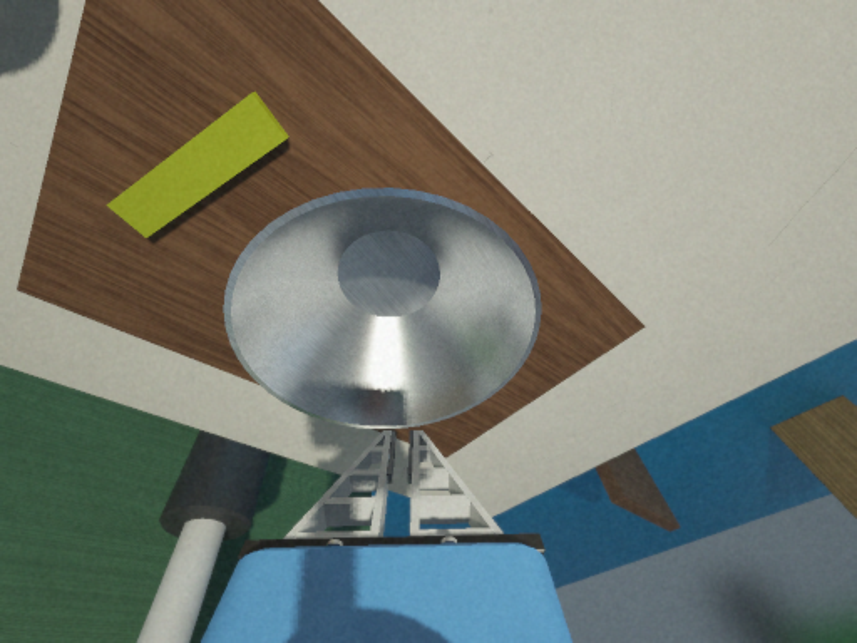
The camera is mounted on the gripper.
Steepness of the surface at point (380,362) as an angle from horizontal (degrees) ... 52
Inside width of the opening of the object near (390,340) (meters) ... 0.148
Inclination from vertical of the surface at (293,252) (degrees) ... 36
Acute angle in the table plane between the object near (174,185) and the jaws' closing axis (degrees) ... 29
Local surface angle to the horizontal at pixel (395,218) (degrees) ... 50
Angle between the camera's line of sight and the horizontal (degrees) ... 50
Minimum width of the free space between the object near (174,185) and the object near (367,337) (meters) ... 0.043
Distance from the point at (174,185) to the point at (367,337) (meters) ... 0.132
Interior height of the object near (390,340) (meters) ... 0.059
